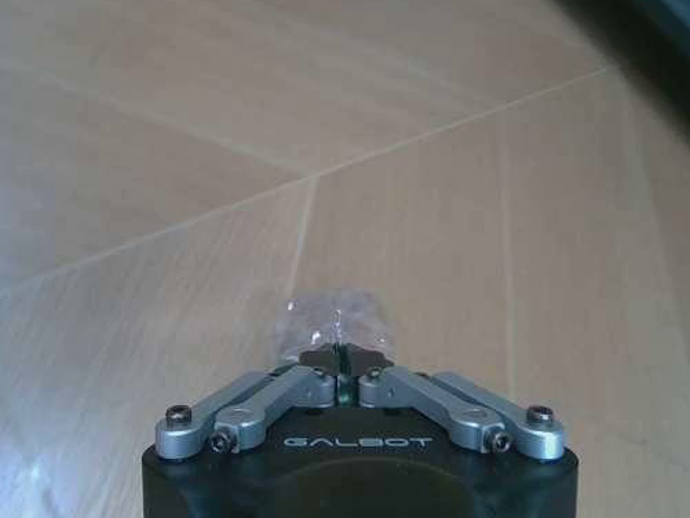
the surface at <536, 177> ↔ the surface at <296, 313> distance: 232 mm
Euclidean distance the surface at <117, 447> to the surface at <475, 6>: 474 mm
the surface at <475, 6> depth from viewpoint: 500 mm
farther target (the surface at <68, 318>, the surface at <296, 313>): The surface at <296, 313>
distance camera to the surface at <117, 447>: 218 mm
